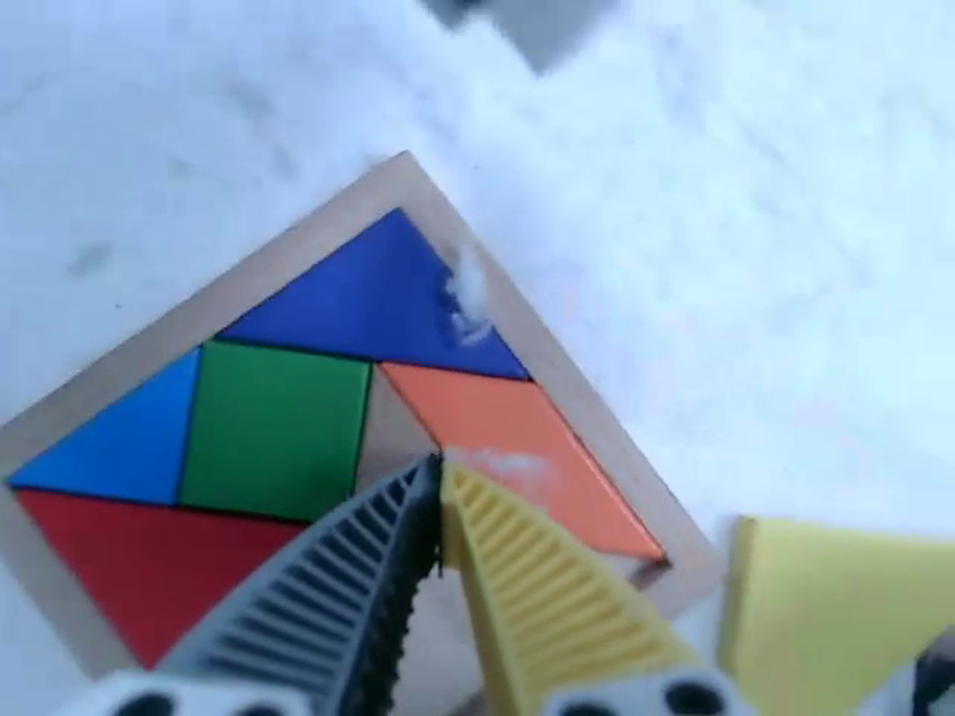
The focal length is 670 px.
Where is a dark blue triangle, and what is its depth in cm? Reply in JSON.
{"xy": [381, 306], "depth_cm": 15.1}
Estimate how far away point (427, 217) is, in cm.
15.3
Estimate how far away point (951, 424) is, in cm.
16.7
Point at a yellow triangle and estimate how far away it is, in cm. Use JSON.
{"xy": [828, 612], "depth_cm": 16.2}
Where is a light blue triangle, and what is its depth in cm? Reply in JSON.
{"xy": [127, 439], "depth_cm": 14.7}
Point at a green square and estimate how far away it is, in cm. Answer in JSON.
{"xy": [276, 433], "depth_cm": 14.8}
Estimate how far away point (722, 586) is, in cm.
16.5
